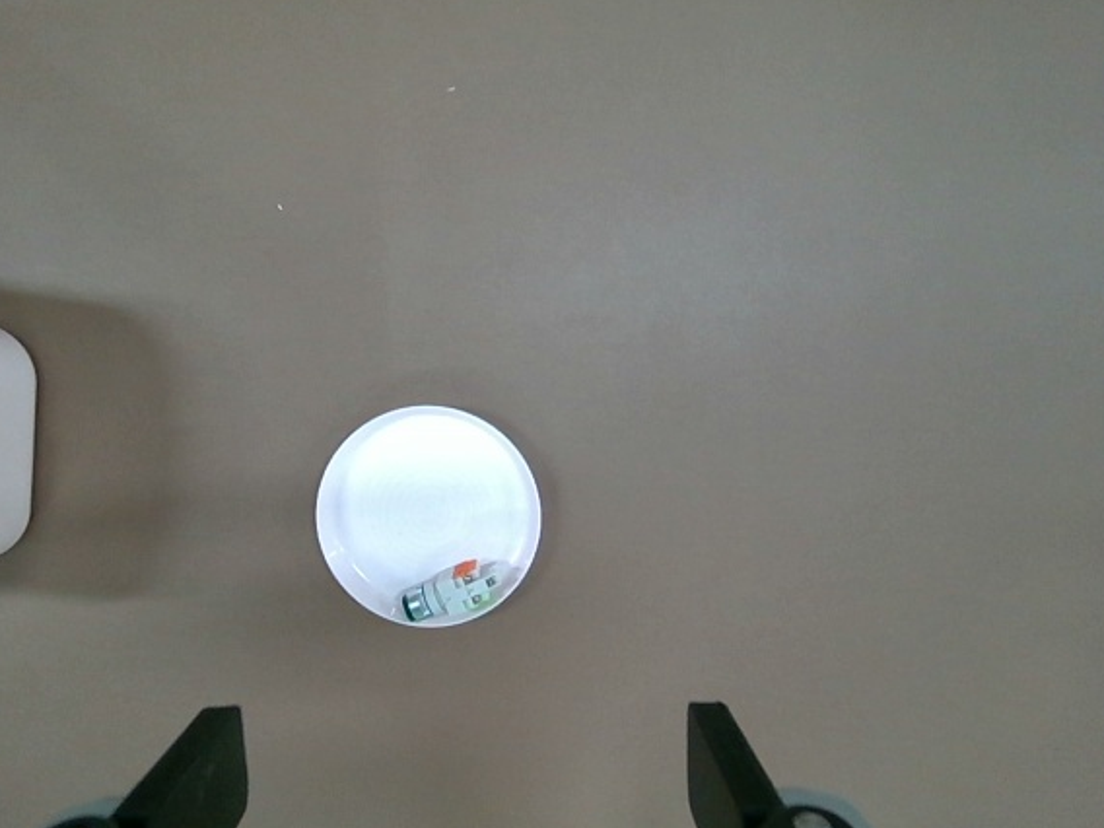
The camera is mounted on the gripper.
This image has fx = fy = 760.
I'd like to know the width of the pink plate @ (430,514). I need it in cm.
I'd estimate 18.6 centimeters.

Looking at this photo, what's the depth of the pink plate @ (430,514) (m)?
Looks like 0.630 meters.

